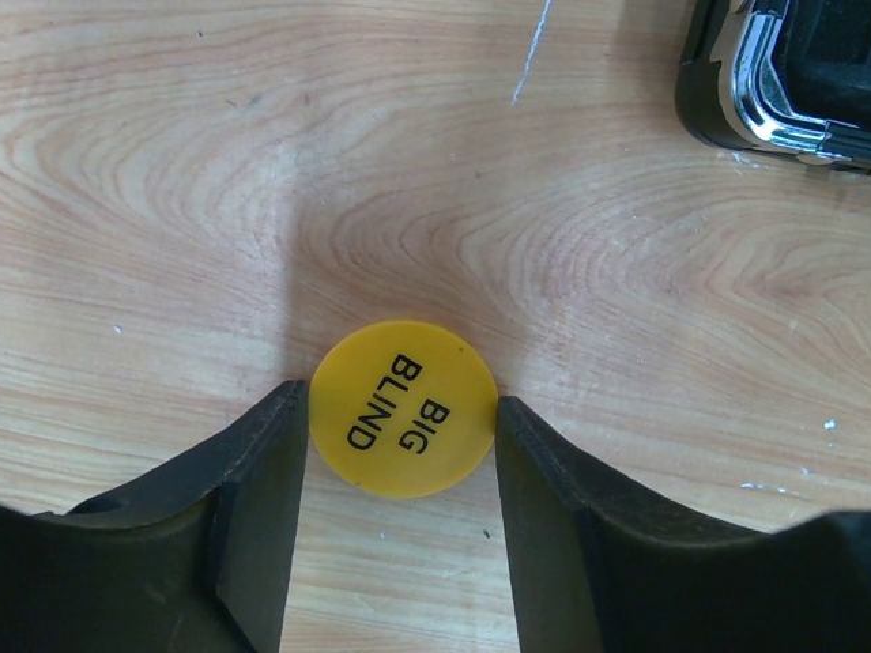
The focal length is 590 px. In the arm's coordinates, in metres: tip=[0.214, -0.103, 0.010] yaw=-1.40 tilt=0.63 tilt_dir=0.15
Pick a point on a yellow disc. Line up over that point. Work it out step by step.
Yellow disc: pixel (402, 395)
Going straight down, the gripper lands at: (403, 405)
Gap right in the picture ≈ 0.000 m
Gap up in the picture ≈ 0.005 m
Picture right, in the arm's axes = (cos(yaw), sin(yaw)) = (cos(-1.40), sin(-1.40)) = (0.170, -0.985)
Picture up, in the arm's axes = (-sin(yaw), cos(yaw)) = (0.985, 0.170)
Move = gap right · picture right + gap up · picture up = 0.000 · (0.170, -0.985) + 0.005 · (0.985, 0.170) = (0.005, 0.001) m
New position = tip + move = (0.214, -0.103) + (0.005, 0.001) = (0.219, -0.102) m
Length of the move = √(0.005² + 0.001²) = 0.005 m
Lined up already (within 0.02 m)? 0.005 < 0.02, so yes
